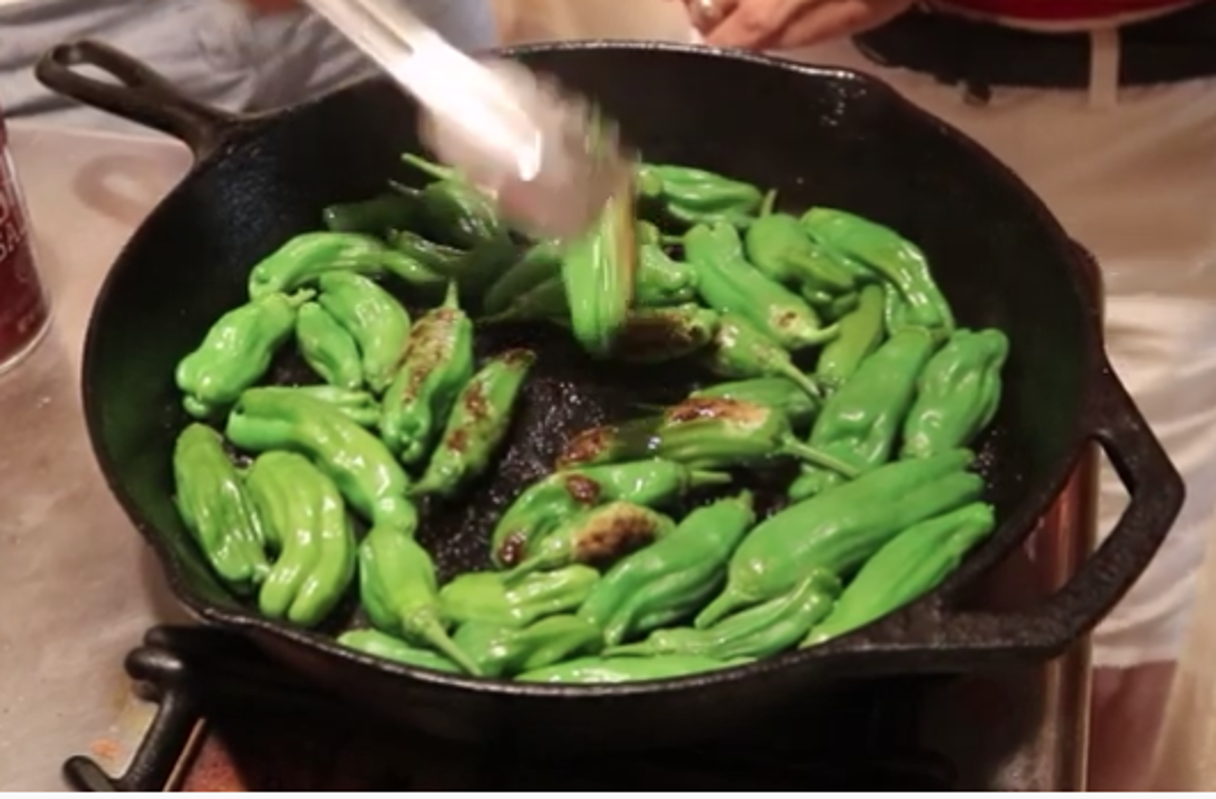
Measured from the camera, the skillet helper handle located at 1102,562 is 773 mm away.
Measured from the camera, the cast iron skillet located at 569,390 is 929 mm away.
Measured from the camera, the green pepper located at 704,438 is 883 mm away.
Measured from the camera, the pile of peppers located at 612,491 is 869 mm away.
